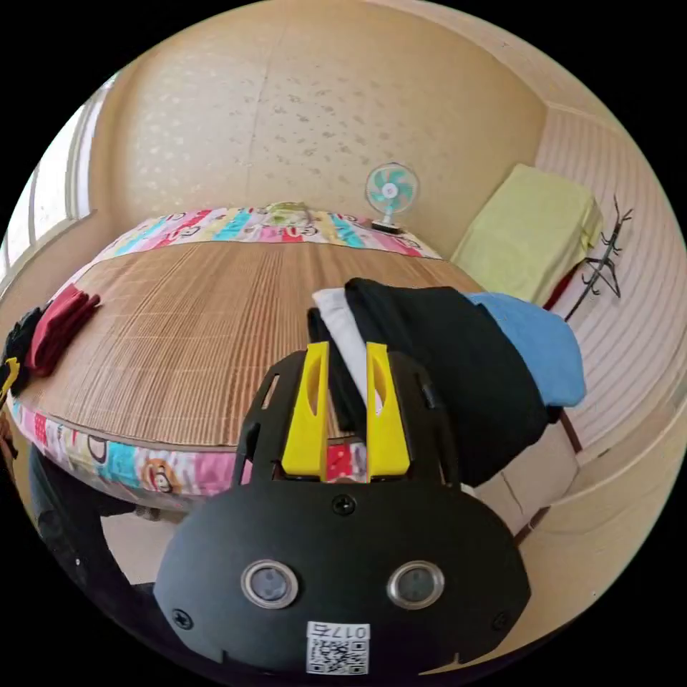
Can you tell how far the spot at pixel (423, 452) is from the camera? 62 mm.
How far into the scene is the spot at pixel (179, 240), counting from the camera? 612 mm.
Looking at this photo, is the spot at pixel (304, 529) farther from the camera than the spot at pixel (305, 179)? No.
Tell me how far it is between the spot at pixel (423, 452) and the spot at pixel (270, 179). 1475 mm.
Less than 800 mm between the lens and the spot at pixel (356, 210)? No.
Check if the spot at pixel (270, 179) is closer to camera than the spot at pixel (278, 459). No.
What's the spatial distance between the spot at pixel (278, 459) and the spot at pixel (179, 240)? 1023 mm.
